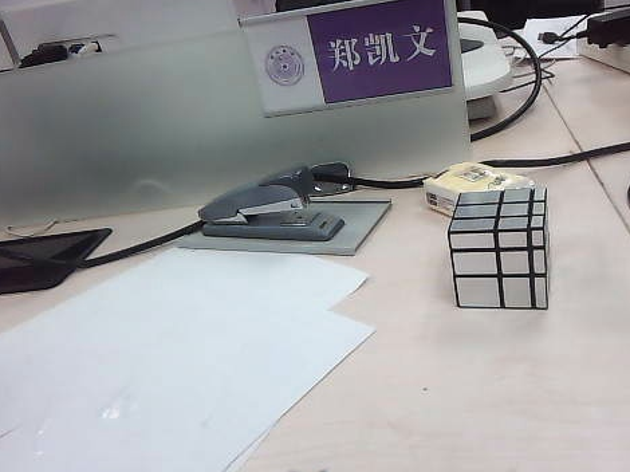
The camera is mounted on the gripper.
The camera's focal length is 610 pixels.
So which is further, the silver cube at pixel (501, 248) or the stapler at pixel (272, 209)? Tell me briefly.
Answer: The more distant is the stapler.
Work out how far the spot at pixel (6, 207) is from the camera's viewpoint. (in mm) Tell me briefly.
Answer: It's 708 mm away.
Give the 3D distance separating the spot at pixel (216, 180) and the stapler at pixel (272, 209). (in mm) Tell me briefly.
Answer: Straight line: 141 mm.
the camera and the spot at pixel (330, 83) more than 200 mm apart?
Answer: yep
